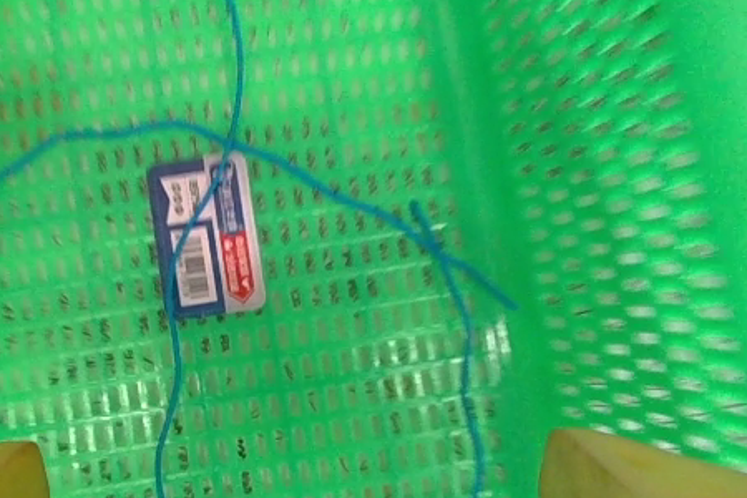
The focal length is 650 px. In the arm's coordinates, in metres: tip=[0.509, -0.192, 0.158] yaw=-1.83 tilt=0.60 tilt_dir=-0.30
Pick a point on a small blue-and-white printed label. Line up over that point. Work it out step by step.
Small blue-and-white printed label: at (206, 236)
Spot straight below the gripper: (281, 386)
Offset right in the image ~ -0.025 m
Offset up in the image ~ 0.052 m
Image right, in the arm's axes = (cos(yaw), sin(yaw)) = (cos(-1.83), sin(-1.83)) = (-0.256, -0.967)
Image up, in the arm's axes = (-sin(yaw), cos(yaw)) = (0.967, -0.256)
Move = offset right * image right + offset up * image up = -0.025 * (-0.256, -0.967) + 0.052 * (0.967, -0.256) = (0.057, 0.011) m
Target = tip + move = (0.509, -0.192) + (0.057, 0.011) = (0.566, -0.181) m
Length of the move = sqrt(0.057**2 + 0.011**2) = 0.058 m
Already lined up (within 0.02 m)? 0.058 >= 0.02, so no
